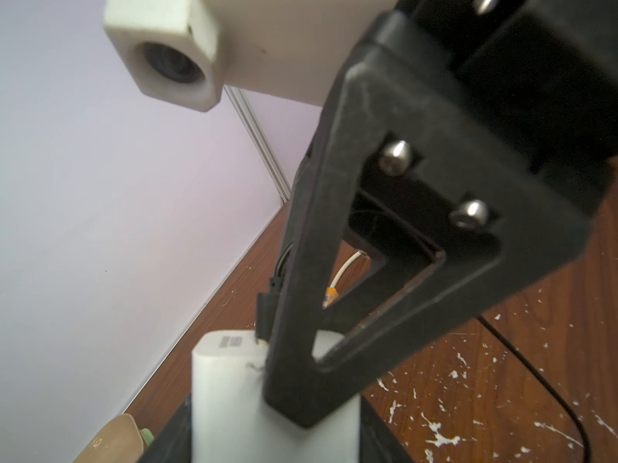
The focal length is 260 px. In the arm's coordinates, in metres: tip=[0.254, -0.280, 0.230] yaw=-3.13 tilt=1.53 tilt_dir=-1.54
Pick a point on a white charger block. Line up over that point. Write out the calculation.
White charger block: at (234, 397)
Where the gripper would land: (273, 399)
Offset right in the image: about 0.006 m (as if seen from straight overhead; perspective puts the point's pixel left of the landing spot)
Offset up in the image: about -0.018 m
Image right, in the arm's axes = (cos(yaw), sin(yaw)) = (cos(-3.13), sin(-3.13)) = (-1.000, -0.012)
Image up, in the arm's axes = (-sin(yaw), cos(yaw)) = (0.012, -1.000)
Move = offset right * image right + offset up * image up = 0.006 * (-1.000, -0.012) + (-0.018) * (0.012, -1.000) = (-0.006, 0.018) m
Goal = tip + move = (0.254, -0.280) + (-0.006, 0.018) = (0.248, -0.262) m
Length of the move = sqrt((-0.006)^2 + 0.018^2) = 0.019 m
Already lined up (within 0.02 m)? 0.019 < 0.02, so yes
